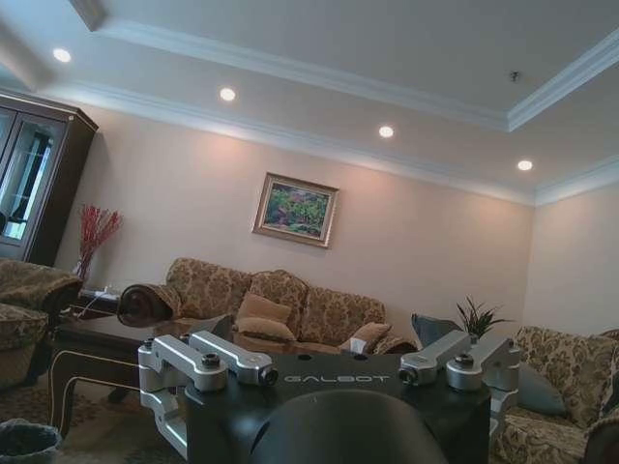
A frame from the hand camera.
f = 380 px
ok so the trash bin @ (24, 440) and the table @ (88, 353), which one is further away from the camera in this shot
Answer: The table.
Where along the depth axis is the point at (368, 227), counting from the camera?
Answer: 3.94 m.
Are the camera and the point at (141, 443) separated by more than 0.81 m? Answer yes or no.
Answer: Yes.
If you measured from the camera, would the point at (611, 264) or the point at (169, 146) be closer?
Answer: The point at (611, 264).
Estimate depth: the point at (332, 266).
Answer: 3.84 m.
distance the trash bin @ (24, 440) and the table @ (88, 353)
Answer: 0.43 m.
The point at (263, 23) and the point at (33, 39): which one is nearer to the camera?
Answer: The point at (263, 23).
